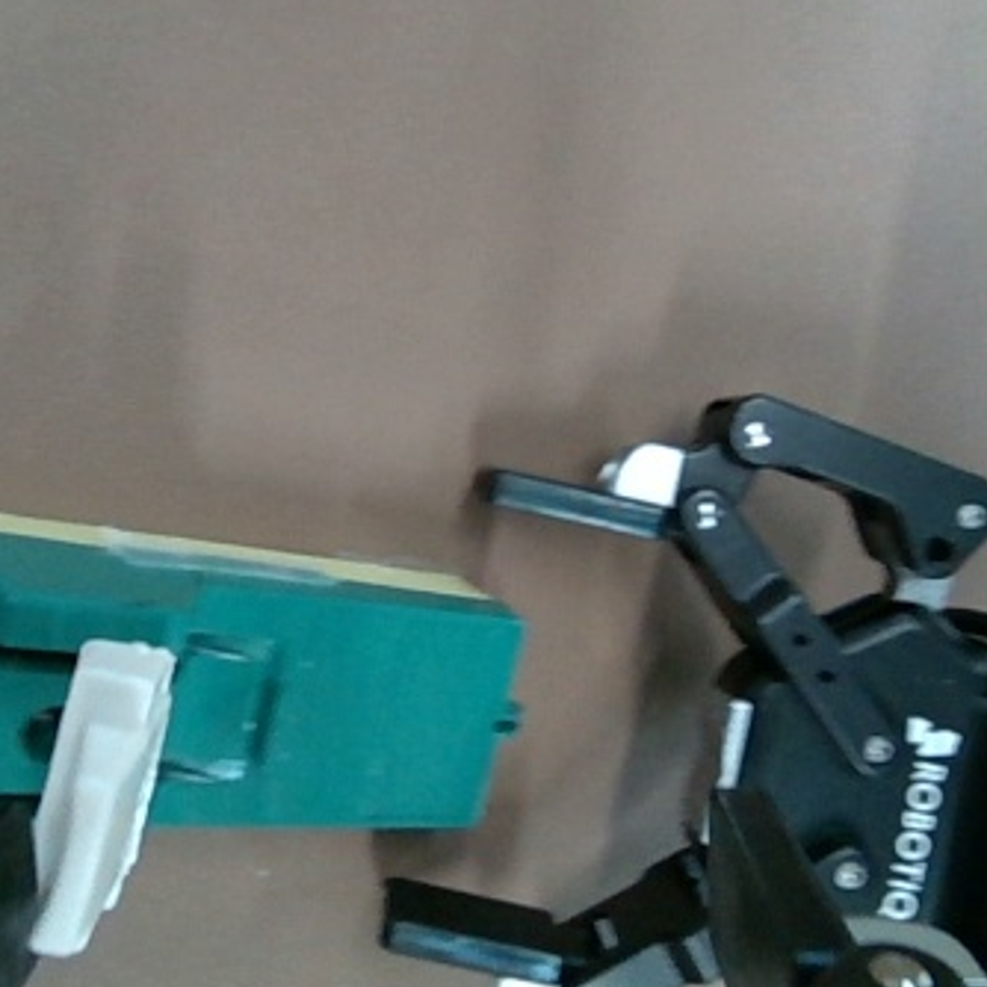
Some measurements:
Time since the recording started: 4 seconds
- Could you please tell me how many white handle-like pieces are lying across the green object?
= Just one
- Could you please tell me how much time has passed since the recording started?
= 4 seconds have passed since the recording started.
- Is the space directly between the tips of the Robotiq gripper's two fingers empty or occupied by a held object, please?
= Empty, nothing held
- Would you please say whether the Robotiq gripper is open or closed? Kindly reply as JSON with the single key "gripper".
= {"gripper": "open"}
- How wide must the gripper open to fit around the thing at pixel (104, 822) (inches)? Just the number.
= 0.5
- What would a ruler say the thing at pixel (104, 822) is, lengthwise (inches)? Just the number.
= 1.5
